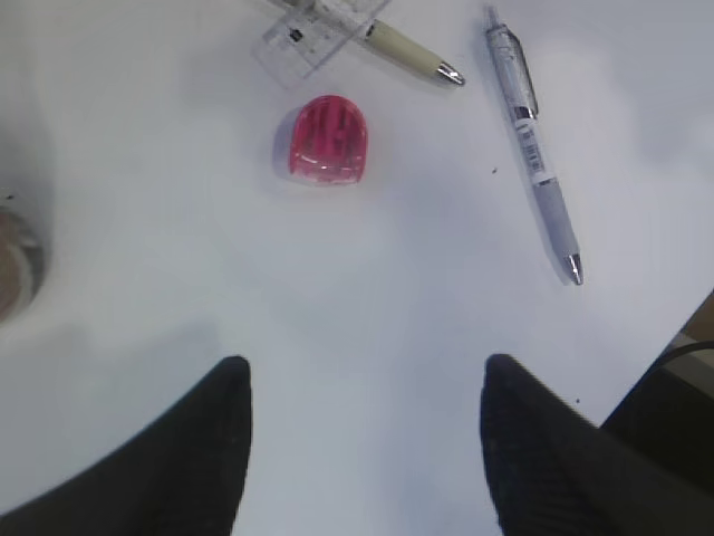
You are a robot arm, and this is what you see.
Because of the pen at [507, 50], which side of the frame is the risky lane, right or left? Right.
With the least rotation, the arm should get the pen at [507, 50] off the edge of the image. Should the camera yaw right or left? Left.
